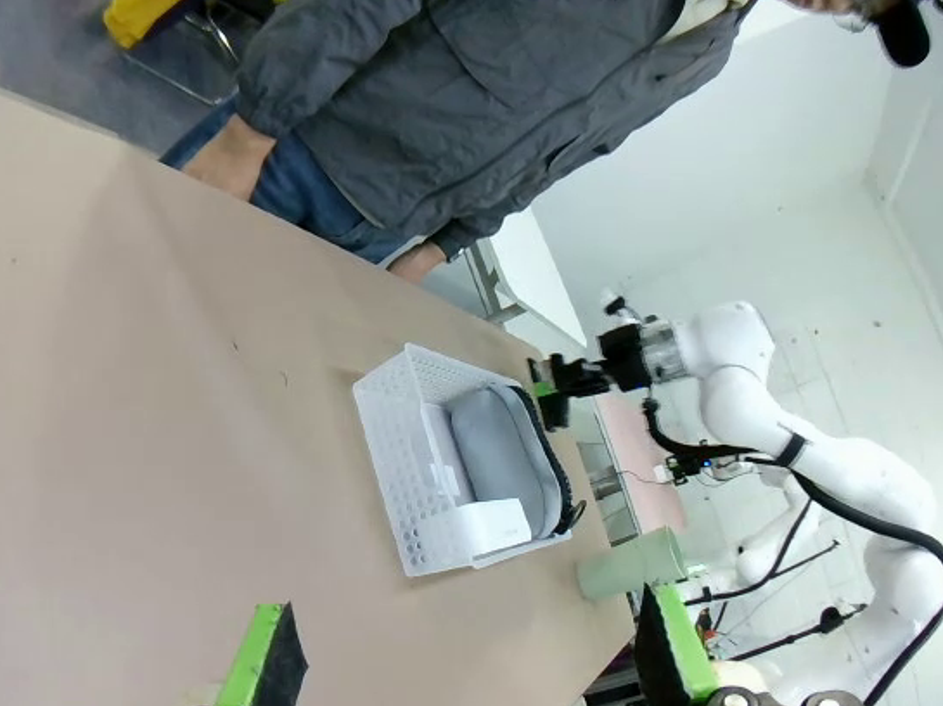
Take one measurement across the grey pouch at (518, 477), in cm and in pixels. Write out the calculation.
Physical size ≈ 18.8 cm
Edge pixels: (474, 391), (548, 535)
Size in the image = sqrt((548 - 474)^2 + (535 - 391)^2) = 162 px
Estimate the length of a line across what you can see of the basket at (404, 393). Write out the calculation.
Physical size ≈ 21.4 cm
Edge pixels: (418, 347), (490, 563)
Size in the image = sqrt((490 - 418)^2 + (563 - 347)^2) = 228 px
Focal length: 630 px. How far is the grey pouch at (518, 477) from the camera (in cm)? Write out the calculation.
Distance = focal length * physical size / size in the image = 630 * 18.8 / 162 = 73.1 cm
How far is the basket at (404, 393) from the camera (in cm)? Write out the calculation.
Distance = focal length * physical size / size in the image = 630 * 21.4 / 228 = 59.1 cm
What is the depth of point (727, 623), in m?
2.82
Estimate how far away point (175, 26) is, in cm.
215.7
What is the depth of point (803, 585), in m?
2.64
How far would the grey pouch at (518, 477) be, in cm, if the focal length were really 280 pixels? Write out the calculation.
Distance = focal length * physical size / size in the image = 280 * 18.8 / 162 = 32.5 cm
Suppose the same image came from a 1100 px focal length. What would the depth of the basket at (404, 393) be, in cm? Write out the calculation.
Distance = focal length * physical size / size in the image = 1100 * 21.4 / 228 = 103.2 cm
